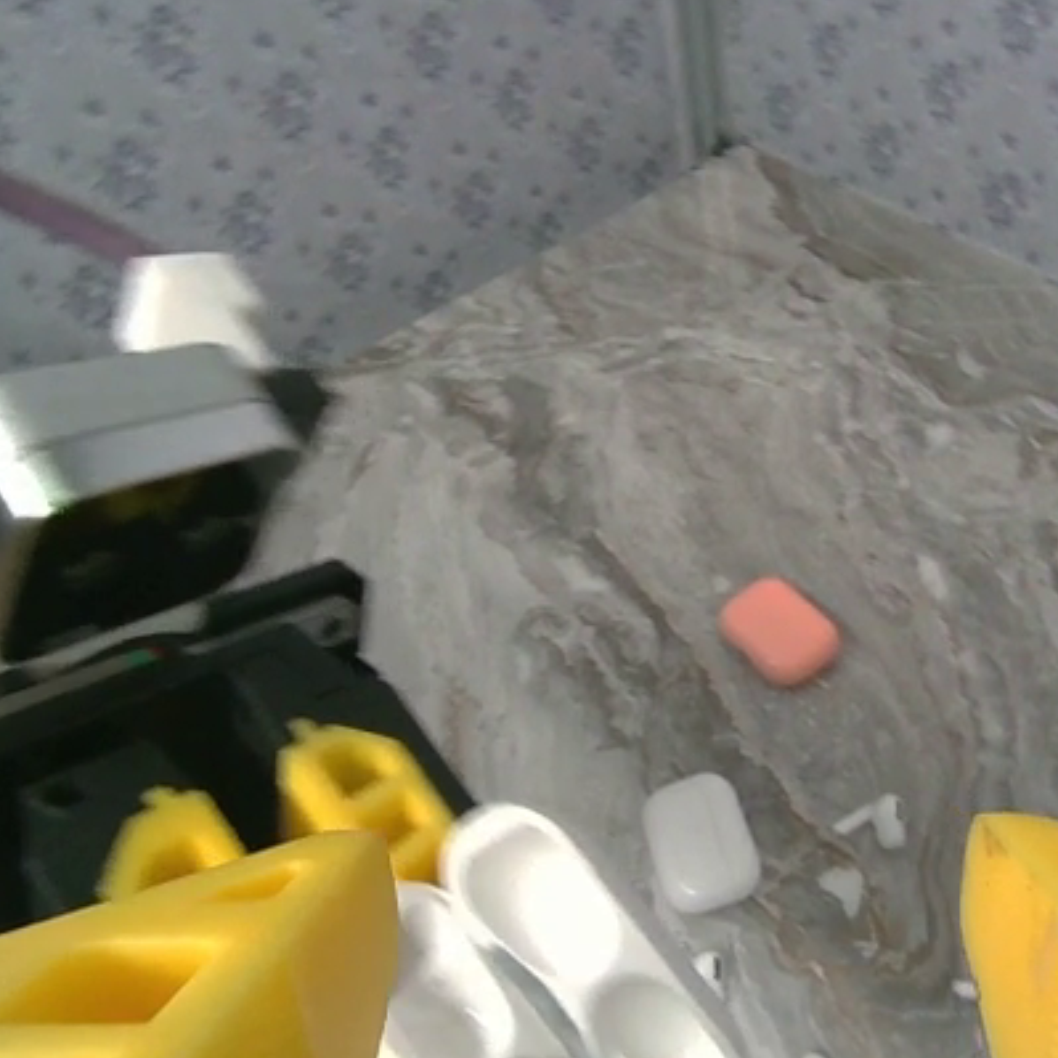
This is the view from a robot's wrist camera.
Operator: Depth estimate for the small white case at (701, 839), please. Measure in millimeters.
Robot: Looks like 451 mm.
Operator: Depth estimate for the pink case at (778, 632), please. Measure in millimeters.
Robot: Looks like 523 mm.
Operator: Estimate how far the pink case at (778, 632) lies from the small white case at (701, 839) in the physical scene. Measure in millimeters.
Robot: About 115 mm apart.
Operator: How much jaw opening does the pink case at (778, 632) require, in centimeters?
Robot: I'd put it at 6.1 cm.
